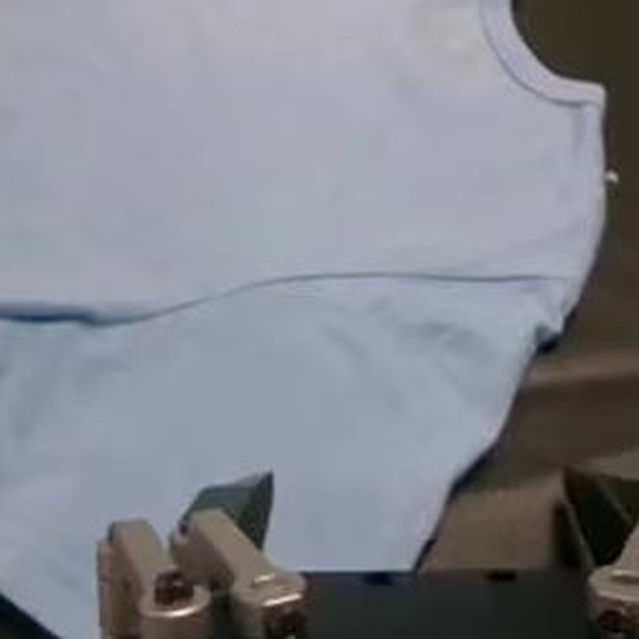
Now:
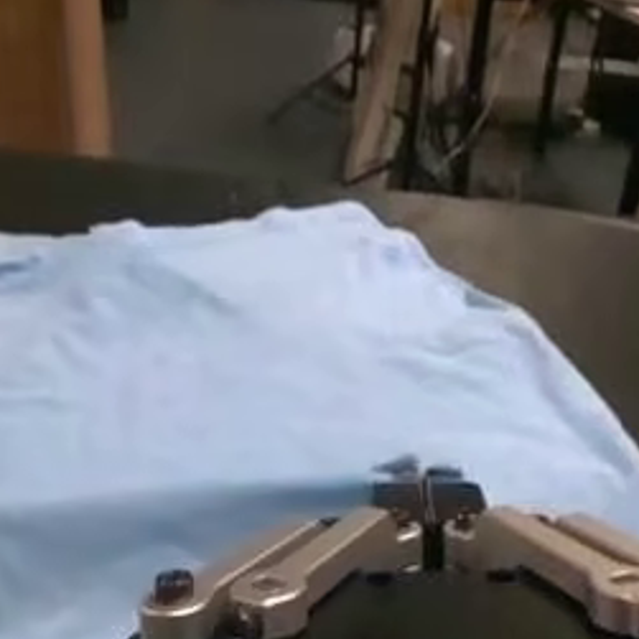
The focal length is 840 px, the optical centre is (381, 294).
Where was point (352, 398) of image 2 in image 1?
[285, 29]
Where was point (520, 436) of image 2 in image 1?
[413, 33]
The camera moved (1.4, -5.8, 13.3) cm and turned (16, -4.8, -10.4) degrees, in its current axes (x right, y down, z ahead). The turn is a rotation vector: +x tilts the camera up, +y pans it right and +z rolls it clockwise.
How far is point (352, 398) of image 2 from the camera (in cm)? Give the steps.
Match in image 1: (285, 29)
Lens distortion: small
With the camera's turn undone = (285, 29) rotated by (-16, 4.8, 10.4) degrees = (385, 265)
Parallax in y = 265 − 398 = -133 px
Pixels from centre = 265 − 294 = -29 px
Depth = (focal length × move down − pixels from centre × move ahead) ÷ parallax = (840 × (-5.8) − (-29) × 13.3) ÷ (-133) = (-4872 − (-385.7)) ÷ (-133) = -4486.3 ÷ (-133) = 33.7 cm
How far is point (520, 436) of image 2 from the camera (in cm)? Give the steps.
Match in image 1: (413, 33)
Lens distortion: small
With the camera's turn undone = (413, 33) rotated by (-16, 4.8, 10.4) degrees = (505, 289)
Parallax in y = 289 − 436 = -147 px
Pixels from centre = 289 − 294 = -5 px
Depth = (focal length × move down − pixels from centre × move ahead) ÷ parallax = (840 × (-5.8) − (-5) × 13.3) ÷ (-147) = (-4872 − (-66.5)) ÷ (-147) = -4805.5 ÷ (-147) = 32.7 cm
